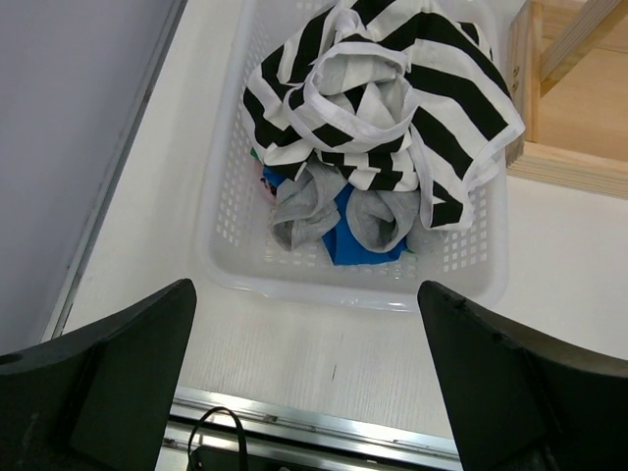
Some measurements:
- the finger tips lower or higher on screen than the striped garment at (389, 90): Lower.
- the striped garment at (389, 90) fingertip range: 7 in.
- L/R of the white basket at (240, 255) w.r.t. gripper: Left.
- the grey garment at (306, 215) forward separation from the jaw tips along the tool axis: 6 in.
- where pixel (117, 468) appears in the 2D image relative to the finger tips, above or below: Below.
